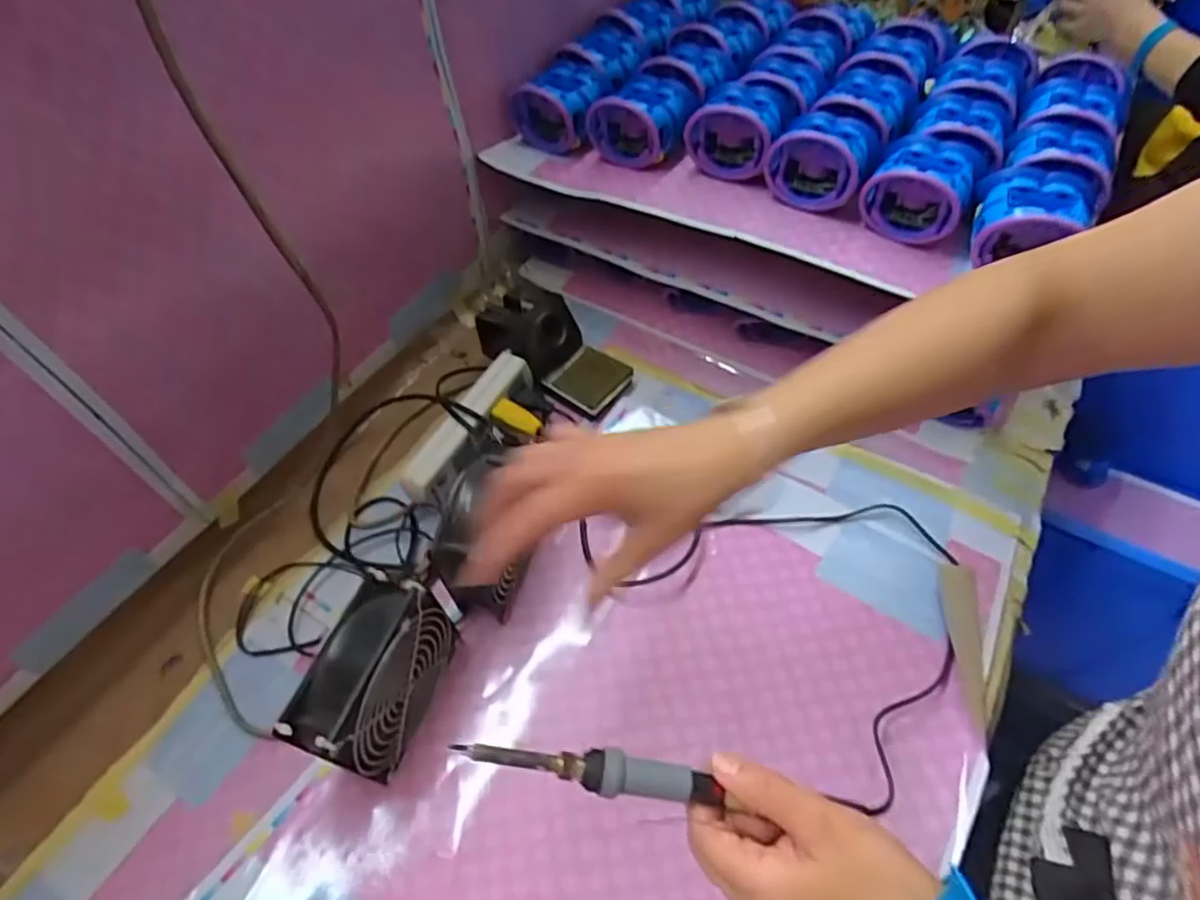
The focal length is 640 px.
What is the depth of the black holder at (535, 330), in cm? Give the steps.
Edges: (484, 354), (563, 297)
Real size ≈ 10.5 cm
Size in the image = √((563 − 484)² + (354 − 297)²) = 97 px
Depth = focal length × real size / size in the image = 640 × 10.5 / 97 = 69.3 cm
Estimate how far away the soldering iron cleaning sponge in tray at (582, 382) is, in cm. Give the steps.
Edges: (613, 357), (567, 404)
Real size ≈ 7.0 cm
Size in the image = √((613 − 567)² + (404 − 357)²) = 66 px
Depth = focal length × real size / size in the image = 640 × 7.0 / 66 = 67.9 cm
